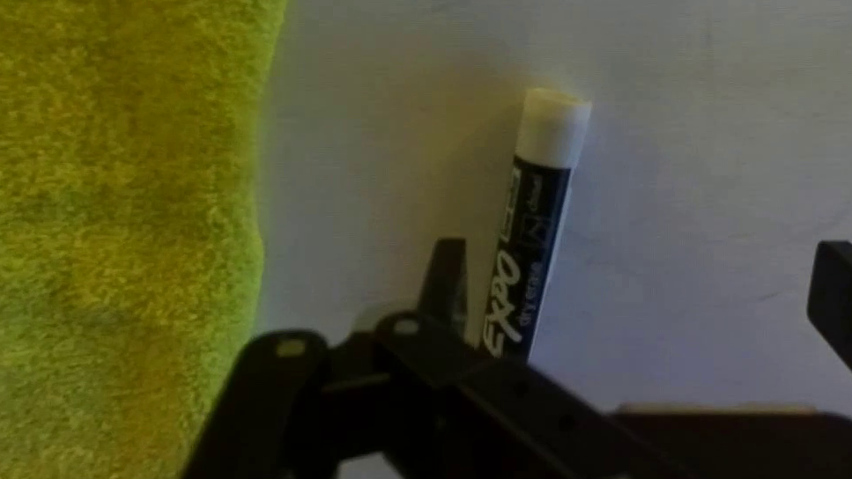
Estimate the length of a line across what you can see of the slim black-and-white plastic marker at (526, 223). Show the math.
Physical span: about 1.6 cm
Edges: (504, 218), (559, 231)
Span in pixels = sqrt((559 - 504)^2 + (231 - 218)^2) = 57 px
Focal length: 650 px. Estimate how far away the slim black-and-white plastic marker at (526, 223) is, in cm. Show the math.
Distance = focal length * physical span / span in pixels = 650 * 1.6 / 57 = 18.2 cm
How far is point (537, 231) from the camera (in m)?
0.18
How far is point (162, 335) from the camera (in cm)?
18.2
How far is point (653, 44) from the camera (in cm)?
17.9
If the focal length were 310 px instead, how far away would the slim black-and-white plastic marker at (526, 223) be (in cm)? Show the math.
Distance = focal length * physical span / span in pixels = 310 * 1.6 / 57 = 8.7 cm
